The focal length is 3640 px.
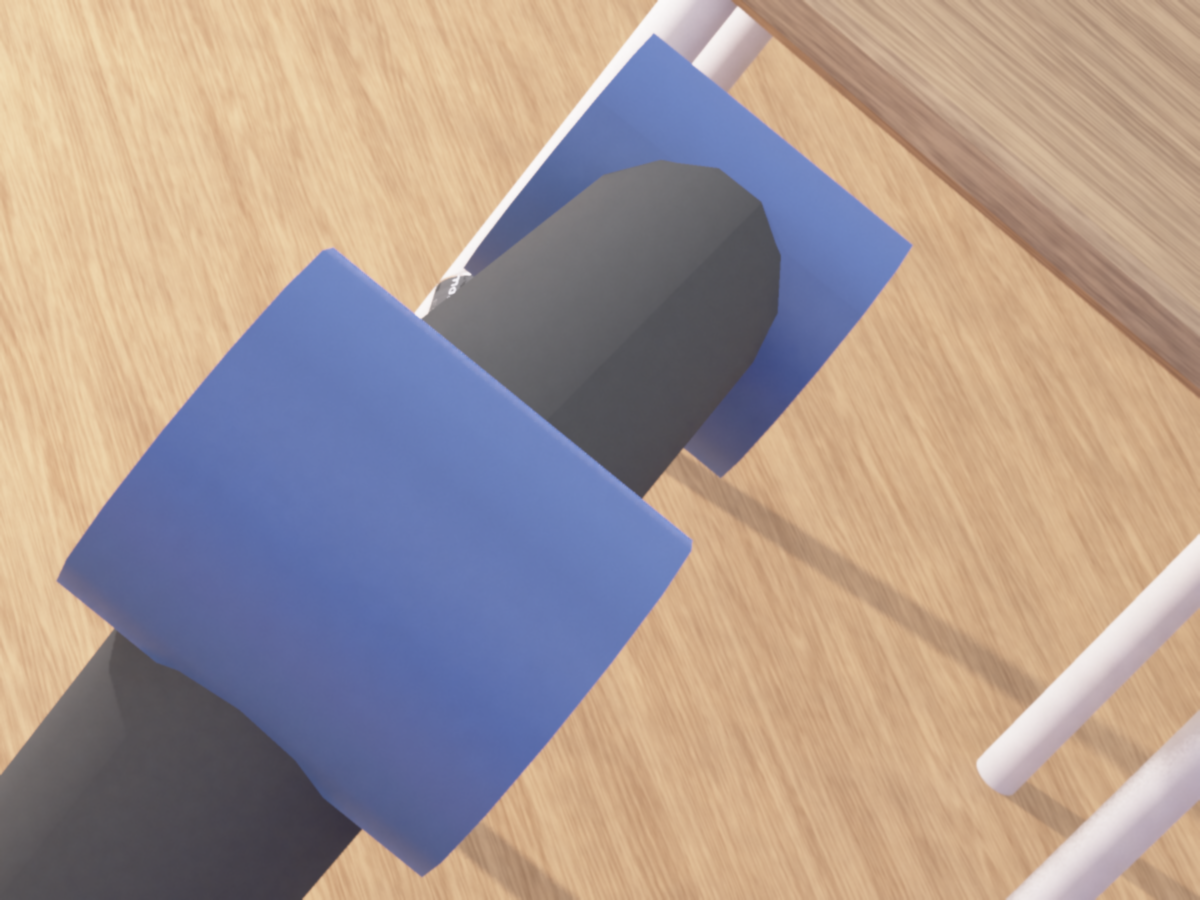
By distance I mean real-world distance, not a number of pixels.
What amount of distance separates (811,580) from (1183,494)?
45.9cm

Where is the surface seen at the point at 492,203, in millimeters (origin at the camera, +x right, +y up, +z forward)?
(-65, 149, 2205)

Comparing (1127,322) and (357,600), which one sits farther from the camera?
(1127,322)

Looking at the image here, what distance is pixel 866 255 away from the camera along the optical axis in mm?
1076

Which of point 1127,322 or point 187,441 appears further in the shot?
point 1127,322

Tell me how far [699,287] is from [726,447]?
0.120 meters

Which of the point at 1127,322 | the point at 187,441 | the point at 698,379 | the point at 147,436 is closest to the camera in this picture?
the point at 187,441

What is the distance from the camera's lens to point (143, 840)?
2.578 ft

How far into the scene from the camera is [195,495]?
74.0cm

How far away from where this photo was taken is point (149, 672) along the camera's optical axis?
2.560 feet

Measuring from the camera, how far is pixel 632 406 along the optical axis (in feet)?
2.871

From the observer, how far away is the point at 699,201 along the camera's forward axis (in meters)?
1.029

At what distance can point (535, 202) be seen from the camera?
1.066m

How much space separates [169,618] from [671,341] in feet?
0.696

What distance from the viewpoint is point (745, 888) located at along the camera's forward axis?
1866mm

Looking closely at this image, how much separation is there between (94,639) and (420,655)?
0.982 m

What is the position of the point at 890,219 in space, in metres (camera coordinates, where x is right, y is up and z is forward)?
(0.200, 0.159, 2.513)

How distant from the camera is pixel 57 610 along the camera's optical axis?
1.700 metres

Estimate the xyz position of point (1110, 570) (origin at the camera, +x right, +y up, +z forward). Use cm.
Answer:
(32.8, -7.7, 234.3)

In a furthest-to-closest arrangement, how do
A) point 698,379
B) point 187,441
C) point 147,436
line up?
point 147,436, point 698,379, point 187,441

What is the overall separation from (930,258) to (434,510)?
178.9 cm

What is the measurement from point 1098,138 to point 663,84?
54.5 cm

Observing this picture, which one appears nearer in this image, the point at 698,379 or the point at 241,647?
the point at 241,647
